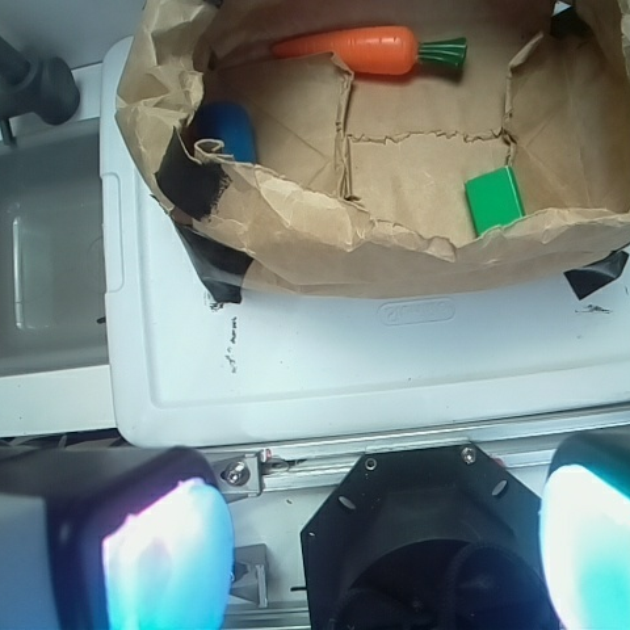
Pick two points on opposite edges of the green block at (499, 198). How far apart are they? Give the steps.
True span ≈ 3.0 cm
Edges: (469, 209), (517, 192)
Apparent span = √((517 − 469)² + (209 − 192)²) = 51 px
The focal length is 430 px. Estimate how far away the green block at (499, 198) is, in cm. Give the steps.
Distance from the camera = focal length × true span ÷ apparent span = 430 × 3.0 ÷ 51 = 25.3 cm
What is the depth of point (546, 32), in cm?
27.7
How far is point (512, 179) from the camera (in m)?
0.259
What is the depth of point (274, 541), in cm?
26.8
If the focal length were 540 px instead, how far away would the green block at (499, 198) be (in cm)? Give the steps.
Distance from the camera = focal length × true span ÷ apparent span = 540 × 3.0 ÷ 51 = 31.8 cm
